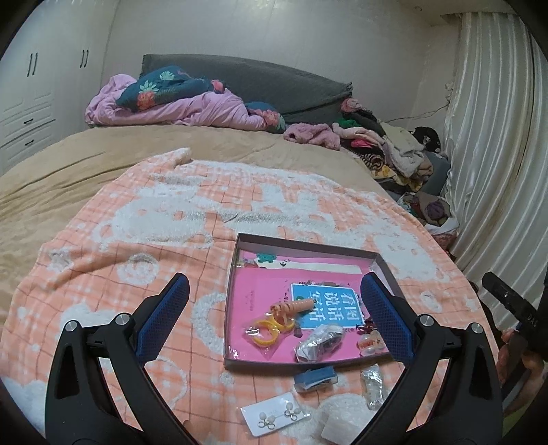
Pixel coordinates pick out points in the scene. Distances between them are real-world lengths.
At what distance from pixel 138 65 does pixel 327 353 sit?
2.70 meters

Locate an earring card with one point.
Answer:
(274, 412)

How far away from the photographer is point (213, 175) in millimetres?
636

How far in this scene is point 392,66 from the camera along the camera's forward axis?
1639mm

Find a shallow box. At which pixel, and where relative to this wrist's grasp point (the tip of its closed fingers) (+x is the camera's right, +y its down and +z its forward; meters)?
(375, 255), offset (0.222, 0.046, 0.286)

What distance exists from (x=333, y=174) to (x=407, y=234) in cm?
46.2

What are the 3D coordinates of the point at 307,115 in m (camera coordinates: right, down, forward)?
(0.326, -0.984, 1.830)

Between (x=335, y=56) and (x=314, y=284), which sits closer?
(x=314, y=284)

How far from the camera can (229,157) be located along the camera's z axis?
32.03 inches

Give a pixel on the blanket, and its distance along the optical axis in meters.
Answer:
(136, 219), 0.377 meters

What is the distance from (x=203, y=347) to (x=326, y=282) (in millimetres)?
236

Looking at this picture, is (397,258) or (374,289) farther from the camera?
(397,258)

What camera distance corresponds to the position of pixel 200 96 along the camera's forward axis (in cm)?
118.8

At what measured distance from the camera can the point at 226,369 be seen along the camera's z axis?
0.20 meters

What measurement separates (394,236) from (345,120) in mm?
1496

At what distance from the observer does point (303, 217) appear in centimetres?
53.0

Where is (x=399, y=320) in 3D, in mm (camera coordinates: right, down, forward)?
(51, 41, 67)

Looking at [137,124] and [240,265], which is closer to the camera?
[240,265]

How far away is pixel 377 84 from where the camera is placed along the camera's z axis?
1.77 metres

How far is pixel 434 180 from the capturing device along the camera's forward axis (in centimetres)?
149.9
